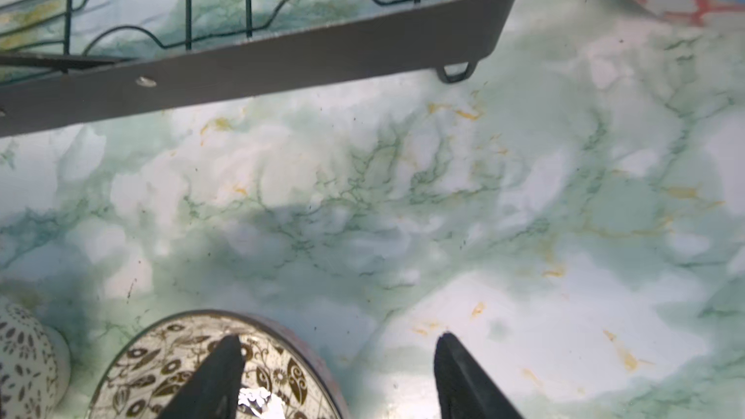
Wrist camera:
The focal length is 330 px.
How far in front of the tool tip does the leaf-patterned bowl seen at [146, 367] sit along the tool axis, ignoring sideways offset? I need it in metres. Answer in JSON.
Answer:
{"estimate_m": 0.030}
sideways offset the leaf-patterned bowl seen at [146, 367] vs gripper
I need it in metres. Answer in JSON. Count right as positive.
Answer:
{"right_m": -0.082}
